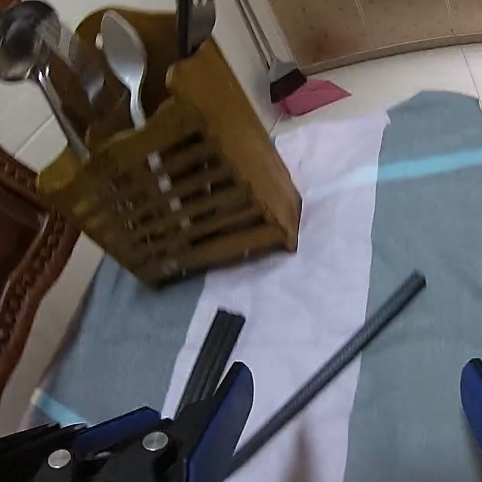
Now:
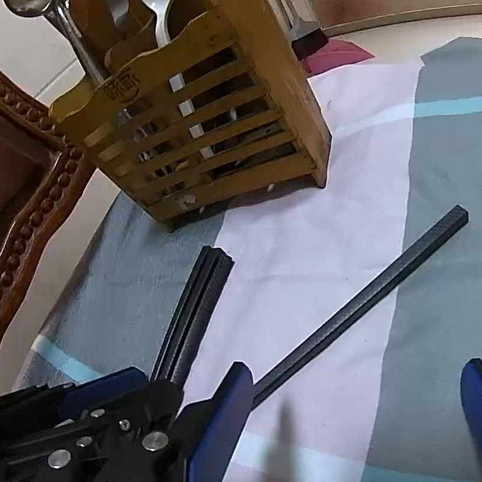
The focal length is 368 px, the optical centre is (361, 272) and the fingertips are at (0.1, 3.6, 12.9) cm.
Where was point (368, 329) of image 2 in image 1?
[337, 392]
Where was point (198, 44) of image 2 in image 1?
[169, 128]
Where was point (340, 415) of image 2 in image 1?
[315, 468]
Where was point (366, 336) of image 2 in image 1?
[335, 398]
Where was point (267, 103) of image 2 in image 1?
[235, 181]
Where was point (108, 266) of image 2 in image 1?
[99, 325]
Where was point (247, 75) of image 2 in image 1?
[216, 155]
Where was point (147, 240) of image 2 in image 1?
[134, 301]
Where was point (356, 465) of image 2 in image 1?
out of view
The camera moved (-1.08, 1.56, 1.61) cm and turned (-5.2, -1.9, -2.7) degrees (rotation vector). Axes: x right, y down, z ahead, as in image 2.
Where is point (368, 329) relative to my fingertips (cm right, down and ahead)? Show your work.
Same point in image 1: (337, 392)
Lens distortion: too large to triangulate
Estimated depth ≈ 15.1 cm
Right of the camera = (x - centre x) · depth / focal length = (368 - 361) · 15.1 / 368 = 0.3 cm
Down from the camera = (y - centre y) · depth / focal length = (329 - 272) · 15.1 / 368 = 2.3 cm
Offset = (right, down, depth) - fingertips = (0.3, 2.3, 15.1) - (0.1, 3.6, 12.9) = (0.2, -1.3, 2.2) cm
Is that point where the fingertips would close? no
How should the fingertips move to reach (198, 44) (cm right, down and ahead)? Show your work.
Same point in image 1: (169, 128)
Lens distortion: too large to triangulate
Estimated depth ≈ 13.3 cm
Right of the camera ≈ -7.5 cm
Down from the camera ≈ -10.5 cm
Offset = (right, down, depth) - fingertips = (-7.5, -10.5, 13.3) - (0.1, 3.6, 12.9) = (-7.6, -14.1, 0.4) cm
Is that point where the fingertips would close? no
